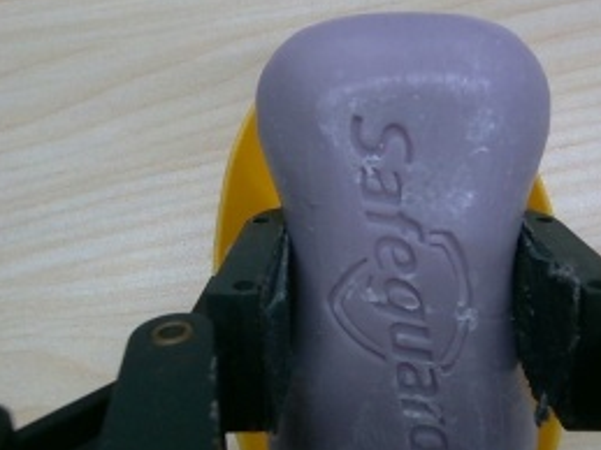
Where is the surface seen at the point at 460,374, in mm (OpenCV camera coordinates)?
(26, 24, 79)

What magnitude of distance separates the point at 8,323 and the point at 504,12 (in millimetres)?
212

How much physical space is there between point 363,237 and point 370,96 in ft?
0.072

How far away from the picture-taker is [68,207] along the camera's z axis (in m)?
0.184

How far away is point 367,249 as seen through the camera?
79mm

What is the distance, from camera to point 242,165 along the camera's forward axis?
0.103 metres

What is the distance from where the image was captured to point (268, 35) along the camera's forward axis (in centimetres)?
19.5

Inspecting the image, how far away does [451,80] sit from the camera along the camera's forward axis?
0.240ft

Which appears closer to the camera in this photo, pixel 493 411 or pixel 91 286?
pixel 493 411

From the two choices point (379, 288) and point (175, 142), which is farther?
point (175, 142)

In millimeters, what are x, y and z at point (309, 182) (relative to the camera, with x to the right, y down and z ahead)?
(2, -7, 80)

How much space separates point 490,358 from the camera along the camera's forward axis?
0.080m

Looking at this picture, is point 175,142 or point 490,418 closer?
point 490,418

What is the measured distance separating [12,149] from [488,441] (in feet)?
0.609

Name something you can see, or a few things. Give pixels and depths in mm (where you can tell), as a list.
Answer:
- lilac soap bar [404, 279]: 78 mm
- yellow dish [233, 219]

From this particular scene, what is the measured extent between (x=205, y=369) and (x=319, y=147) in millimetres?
36

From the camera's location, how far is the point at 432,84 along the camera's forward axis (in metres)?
0.073

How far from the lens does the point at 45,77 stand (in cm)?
19.9
